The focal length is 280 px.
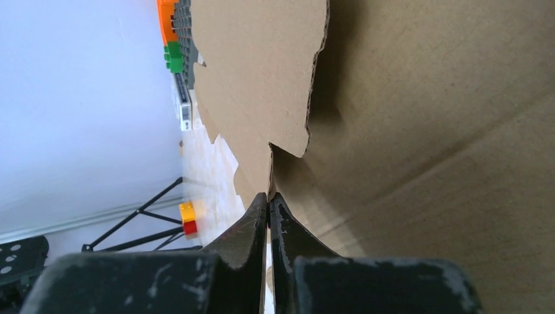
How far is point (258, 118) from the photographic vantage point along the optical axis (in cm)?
17.2

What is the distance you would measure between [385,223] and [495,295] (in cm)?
3.7

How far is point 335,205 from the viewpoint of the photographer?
0.132 metres

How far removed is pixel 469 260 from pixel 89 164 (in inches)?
32.03

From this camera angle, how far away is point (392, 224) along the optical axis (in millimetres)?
100

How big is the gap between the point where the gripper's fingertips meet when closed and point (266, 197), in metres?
0.015

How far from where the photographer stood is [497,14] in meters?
0.059

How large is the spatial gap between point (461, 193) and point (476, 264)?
2.0cm

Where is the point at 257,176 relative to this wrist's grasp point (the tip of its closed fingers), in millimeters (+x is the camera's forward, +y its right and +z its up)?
(42, -10, 9)

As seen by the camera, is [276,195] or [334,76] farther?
[276,195]

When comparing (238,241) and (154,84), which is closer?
(238,241)

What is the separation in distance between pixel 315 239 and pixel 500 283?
4.8cm

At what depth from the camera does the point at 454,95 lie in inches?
2.78

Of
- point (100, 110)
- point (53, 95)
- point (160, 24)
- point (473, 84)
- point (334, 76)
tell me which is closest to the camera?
point (473, 84)

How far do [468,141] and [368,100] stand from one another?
37 mm

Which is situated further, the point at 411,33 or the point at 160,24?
the point at 160,24

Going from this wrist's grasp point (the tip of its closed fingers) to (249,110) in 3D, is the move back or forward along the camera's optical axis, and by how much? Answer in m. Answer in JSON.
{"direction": "forward", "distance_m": 0.033}

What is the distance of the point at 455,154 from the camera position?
0.243 ft

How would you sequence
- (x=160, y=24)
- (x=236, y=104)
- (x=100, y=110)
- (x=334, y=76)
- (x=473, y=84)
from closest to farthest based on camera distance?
(x=473, y=84)
(x=334, y=76)
(x=236, y=104)
(x=160, y=24)
(x=100, y=110)

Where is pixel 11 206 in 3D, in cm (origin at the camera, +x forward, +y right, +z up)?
(72.5, -69.0, -12.3)

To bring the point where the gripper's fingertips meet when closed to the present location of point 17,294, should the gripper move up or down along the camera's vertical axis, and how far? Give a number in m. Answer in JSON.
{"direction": "down", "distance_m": 0.305}

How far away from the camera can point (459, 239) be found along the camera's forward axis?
7.8 centimetres

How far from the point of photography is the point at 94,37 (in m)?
0.422

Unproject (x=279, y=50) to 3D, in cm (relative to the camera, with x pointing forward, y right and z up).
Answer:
(13.3, 0.1, 5.1)

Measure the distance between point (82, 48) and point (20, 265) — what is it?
2.157 feet

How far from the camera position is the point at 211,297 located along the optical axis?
31 mm

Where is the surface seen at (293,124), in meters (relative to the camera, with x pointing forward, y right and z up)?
(0.134, 0.007, 0.016)
